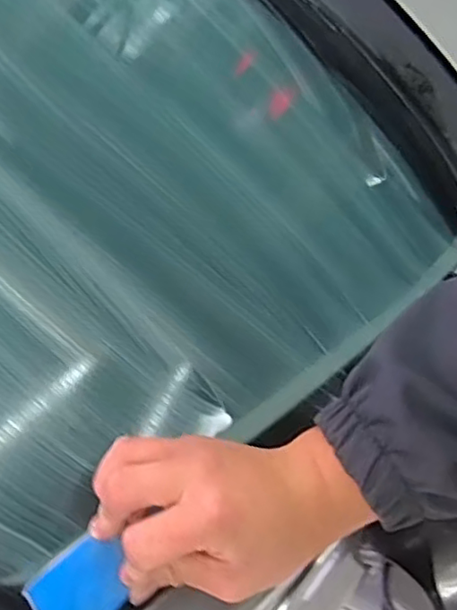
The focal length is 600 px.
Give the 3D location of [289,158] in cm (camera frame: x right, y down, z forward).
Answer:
(6.6, -16.6, 67.6)

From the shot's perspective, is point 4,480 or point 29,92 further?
point 29,92

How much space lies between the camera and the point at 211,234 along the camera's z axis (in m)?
0.546

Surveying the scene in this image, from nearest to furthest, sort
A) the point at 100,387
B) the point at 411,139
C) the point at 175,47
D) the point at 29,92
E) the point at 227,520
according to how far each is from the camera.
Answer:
1. the point at 227,520
2. the point at 100,387
3. the point at 29,92
4. the point at 175,47
5. the point at 411,139

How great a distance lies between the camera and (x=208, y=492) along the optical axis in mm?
333

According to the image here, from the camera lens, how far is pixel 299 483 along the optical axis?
0.364 m

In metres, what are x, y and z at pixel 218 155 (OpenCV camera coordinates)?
(-0.012, -0.156, 0.611)

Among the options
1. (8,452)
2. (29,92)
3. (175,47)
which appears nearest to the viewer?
(8,452)

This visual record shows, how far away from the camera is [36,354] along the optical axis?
1.317ft

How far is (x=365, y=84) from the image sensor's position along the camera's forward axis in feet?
2.941

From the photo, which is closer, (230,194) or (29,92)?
(29,92)

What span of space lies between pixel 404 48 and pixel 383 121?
0.173 meters

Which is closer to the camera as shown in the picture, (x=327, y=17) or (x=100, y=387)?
(x=100, y=387)

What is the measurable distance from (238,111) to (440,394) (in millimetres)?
422

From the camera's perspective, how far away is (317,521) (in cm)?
36.4

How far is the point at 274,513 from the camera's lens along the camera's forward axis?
0.349 metres

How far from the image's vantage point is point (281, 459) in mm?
381

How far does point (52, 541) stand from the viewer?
0.364 metres

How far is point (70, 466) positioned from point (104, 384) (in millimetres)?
59

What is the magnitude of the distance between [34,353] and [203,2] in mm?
570

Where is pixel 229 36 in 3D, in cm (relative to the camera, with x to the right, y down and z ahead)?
(0.1, -34.6, 74.7)

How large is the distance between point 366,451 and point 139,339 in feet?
0.567

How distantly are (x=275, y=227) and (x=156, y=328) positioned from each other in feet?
0.629
